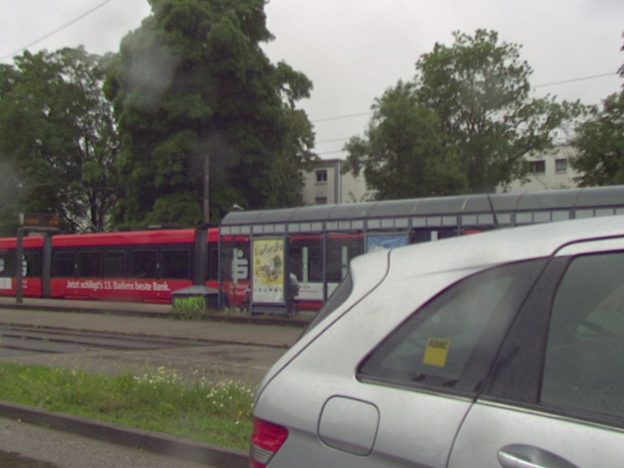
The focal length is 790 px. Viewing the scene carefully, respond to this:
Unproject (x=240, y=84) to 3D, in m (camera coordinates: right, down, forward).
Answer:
(-4.27, -8.53, 46.30)

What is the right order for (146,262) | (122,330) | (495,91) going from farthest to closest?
(495,91) > (146,262) > (122,330)

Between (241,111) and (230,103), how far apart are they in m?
0.86

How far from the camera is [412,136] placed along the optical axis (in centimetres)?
5206

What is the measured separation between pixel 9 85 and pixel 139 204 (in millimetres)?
22133

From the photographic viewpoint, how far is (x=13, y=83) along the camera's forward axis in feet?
198

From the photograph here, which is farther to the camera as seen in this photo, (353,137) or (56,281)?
(353,137)

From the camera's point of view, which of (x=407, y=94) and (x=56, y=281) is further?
(x=407, y=94)

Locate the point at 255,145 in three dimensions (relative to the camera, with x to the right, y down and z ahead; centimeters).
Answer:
(-344, -515, 4721)

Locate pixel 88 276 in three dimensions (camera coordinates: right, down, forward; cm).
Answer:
(-1149, 211, 3993)

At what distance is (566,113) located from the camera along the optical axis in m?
68.4

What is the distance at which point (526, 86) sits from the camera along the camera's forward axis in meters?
61.7

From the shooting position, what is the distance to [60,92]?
5538cm

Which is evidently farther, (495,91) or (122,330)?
(495,91)

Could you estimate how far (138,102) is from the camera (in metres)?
45.8

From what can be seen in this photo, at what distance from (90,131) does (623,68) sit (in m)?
35.6

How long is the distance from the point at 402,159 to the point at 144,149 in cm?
1739

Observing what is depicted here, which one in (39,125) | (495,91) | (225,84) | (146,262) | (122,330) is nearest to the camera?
(122,330)

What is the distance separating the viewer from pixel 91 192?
188ft

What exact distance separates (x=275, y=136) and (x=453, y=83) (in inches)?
777

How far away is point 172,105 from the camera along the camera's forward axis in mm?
44806

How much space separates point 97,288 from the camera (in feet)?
118

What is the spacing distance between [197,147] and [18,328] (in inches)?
918
